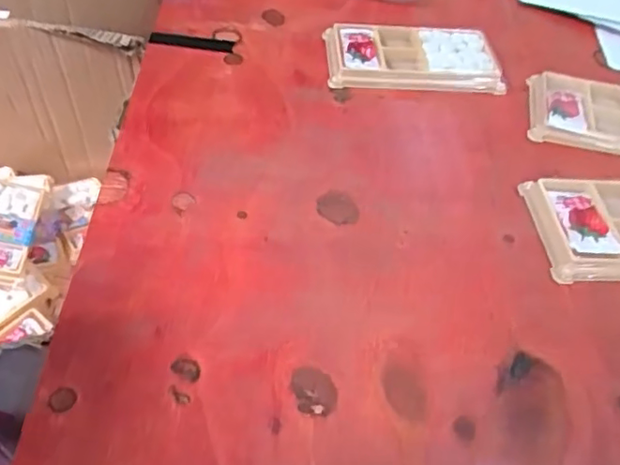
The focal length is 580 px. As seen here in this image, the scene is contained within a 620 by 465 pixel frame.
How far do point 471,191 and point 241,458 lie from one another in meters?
0.22

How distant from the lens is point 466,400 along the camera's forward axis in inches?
11.12

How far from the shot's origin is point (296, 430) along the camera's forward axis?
0.27m

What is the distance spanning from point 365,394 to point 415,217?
0.13 m

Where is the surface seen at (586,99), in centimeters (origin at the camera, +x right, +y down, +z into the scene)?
(21.5, -10.3, 45.3)

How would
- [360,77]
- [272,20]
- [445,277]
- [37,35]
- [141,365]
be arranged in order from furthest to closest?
[37,35] → [272,20] → [360,77] → [445,277] → [141,365]

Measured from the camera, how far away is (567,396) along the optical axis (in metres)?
0.29

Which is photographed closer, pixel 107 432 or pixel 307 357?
pixel 107 432

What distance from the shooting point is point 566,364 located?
0.30 m

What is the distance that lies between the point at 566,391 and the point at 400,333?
0.09 metres

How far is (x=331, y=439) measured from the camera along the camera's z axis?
10.42 inches

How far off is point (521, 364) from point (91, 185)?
0.57 meters

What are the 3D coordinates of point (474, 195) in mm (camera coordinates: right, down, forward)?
(107, -24, 379)

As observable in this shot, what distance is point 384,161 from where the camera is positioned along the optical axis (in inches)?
15.35

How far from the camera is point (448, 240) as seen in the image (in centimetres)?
35.0

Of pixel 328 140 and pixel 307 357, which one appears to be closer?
pixel 307 357

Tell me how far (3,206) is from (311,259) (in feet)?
1.39

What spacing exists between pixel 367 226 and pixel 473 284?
0.236ft

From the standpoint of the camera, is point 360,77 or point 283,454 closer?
point 283,454

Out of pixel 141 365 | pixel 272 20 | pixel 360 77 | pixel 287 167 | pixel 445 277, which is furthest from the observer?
pixel 272 20

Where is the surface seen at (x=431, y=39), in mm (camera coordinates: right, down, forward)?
(103, -163, 494)

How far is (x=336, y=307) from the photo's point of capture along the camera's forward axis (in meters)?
0.31

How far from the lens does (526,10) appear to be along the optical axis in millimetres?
575
